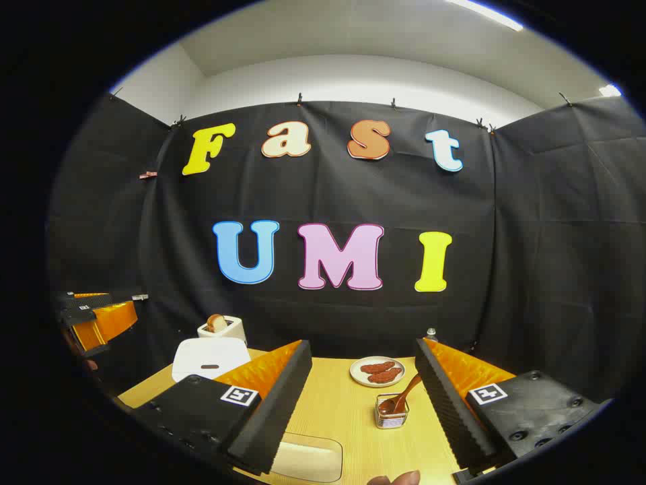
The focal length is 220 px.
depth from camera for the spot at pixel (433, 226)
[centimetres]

88.9 cm.

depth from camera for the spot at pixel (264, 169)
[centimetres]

93.9 cm.

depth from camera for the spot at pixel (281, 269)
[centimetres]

93.3 cm.

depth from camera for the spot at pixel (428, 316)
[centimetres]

87.1 cm.

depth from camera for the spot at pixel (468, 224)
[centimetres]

88.1 cm.

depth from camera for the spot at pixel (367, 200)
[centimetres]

90.9 cm.

